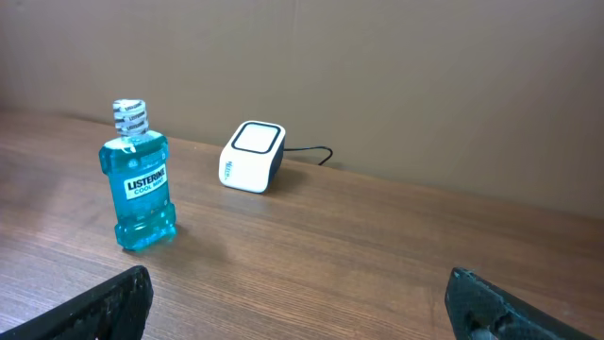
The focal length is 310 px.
Forward gap along the gripper's pointing direction between gripper tips and the mouthwash bottle? [metres] Just the number.
0.228
left/right distance from the fingertips to the mouthwash bottle
[metres] Just the number. Positive means right.
-0.176
